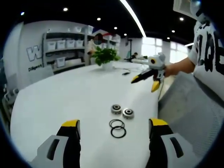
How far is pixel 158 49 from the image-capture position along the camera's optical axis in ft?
12.803

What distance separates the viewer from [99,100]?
0.346 metres

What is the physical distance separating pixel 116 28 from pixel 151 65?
4.892 metres

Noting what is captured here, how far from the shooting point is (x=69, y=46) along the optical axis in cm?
172.5

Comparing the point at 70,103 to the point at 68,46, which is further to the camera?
the point at 68,46

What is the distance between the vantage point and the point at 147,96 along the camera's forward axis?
37.5cm

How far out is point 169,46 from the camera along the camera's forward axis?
337.5cm

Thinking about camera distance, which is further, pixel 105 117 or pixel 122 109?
pixel 122 109

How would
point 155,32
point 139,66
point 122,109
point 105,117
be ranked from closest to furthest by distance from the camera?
point 105,117 → point 122,109 → point 139,66 → point 155,32

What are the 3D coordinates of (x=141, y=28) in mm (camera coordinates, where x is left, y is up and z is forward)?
(-1509, 3089, 2860)

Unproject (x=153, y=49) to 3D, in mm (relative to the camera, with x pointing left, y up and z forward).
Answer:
(-2735, 2443, 4050)

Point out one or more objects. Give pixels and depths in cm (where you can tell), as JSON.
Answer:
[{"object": "metal wheels", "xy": [128, 114], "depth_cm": 24.0}, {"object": "rubber rings", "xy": [118, 128]}]

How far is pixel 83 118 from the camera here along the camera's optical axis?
236 mm

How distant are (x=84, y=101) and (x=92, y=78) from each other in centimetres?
36.3

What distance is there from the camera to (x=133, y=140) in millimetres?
162

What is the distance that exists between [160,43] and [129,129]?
555.5 centimetres

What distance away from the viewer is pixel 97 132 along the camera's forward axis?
0.188 m

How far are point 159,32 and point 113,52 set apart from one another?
4488 millimetres
